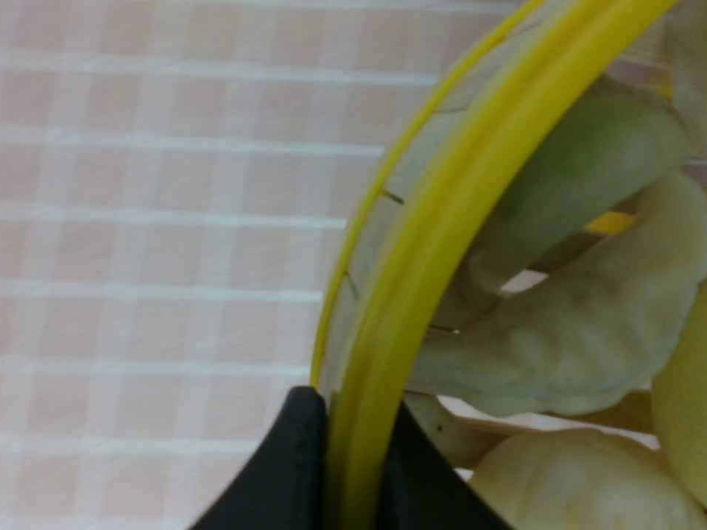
- Let me know the depth of the point at (x=213, y=264).
A: 8 in
B: 13 in
- B
- How much distance separates the camera from the point at (x=84, y=143)?
A: 14 in
B: 29 in
C: 6 in
- A
- Find the distance between the point at (x=147, y=68) and the point at (x=288, y=258).
A: 3 in
B: 5 in
- B
- is the point at (x=32, y=501) closer than 7 in to the camera
A: Yes
B: No
- B
- I want to know how far the point at (x=150, y=427) is from the camera.
A: 13 in
B: 22 in
- A
- How far does the point at (x=288, y=258) lie from the point of view of this shot?
A: 14 in
B: 6 in
- A
